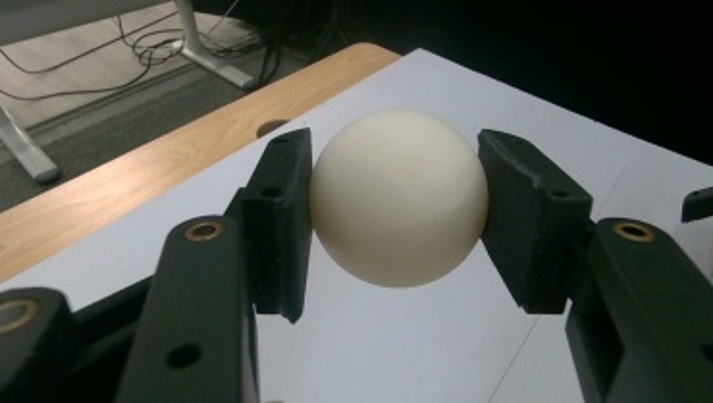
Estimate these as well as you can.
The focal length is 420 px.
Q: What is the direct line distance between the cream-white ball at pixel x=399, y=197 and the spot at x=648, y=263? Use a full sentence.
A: As the crow flies, the cream-white ball at pixel x=399, y=197 to the spot at x=648, y=263 is 4.9cm.
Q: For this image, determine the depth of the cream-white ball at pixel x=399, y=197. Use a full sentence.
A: From the lens, the cream-white ball at pixel x=399, y=197 is about 9.6cm away.
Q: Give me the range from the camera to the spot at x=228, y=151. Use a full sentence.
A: The spot at x=228, y=151 lies at roughly 44.5cm from the camera.
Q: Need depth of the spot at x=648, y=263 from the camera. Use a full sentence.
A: The spot at x=648, y=263 appears at a camera distance of 6.7cm.
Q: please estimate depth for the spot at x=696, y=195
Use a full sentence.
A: In this image, the depth of the spot at x=696, y=195 is roughly 29.6cm.
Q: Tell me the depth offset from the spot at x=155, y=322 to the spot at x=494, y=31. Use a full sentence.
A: With the spot at x=155, y=322 set to zero depth, the spot at x=494, y=31 sits at 114.6cm.
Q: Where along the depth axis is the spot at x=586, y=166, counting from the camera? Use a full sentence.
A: The camera's distance to the spot at x=586, y=166 comes out to 41.9cm.
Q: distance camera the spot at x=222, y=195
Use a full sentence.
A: The camera's distance to the spot at x=222, y=195 comes out to 36.5cm.
